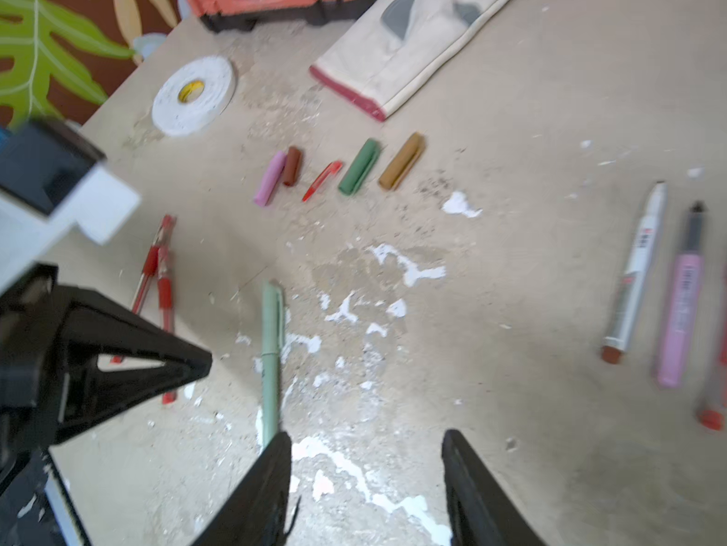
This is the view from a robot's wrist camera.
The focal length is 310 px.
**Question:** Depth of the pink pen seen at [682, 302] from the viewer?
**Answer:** The camera is 19.0 centimetres from the pink pen seen at [682, 302].

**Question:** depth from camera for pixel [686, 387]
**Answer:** 18.3 centimetres.

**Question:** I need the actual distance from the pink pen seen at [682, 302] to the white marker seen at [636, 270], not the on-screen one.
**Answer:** They're about 2.8 centimetres apart.

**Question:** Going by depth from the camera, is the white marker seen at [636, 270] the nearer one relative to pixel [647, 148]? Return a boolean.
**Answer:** true

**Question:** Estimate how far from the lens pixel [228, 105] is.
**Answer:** Roughly 39.4 centimetres.

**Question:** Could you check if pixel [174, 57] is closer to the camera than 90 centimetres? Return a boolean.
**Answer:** true

